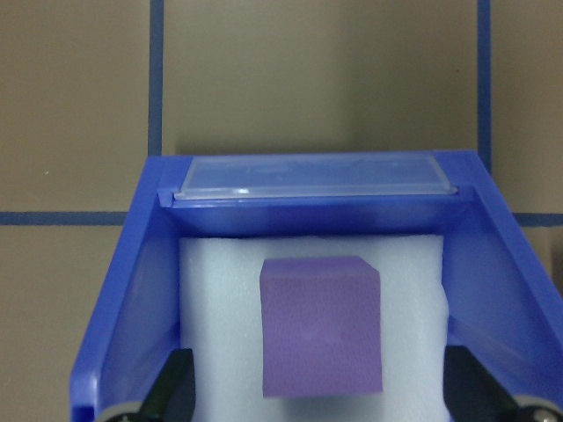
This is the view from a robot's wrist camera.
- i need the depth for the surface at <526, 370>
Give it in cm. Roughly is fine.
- Approximately 19 centimetres.
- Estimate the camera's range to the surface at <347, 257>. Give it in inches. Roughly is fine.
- Around 10 inches.
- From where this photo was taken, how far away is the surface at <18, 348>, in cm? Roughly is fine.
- Around 30 centimetres.
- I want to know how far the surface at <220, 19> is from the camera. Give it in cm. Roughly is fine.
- Approximately 30 centimetres.
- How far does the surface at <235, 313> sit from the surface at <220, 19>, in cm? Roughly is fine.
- About 21 centimetres.
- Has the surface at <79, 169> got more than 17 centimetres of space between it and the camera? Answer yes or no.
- yes
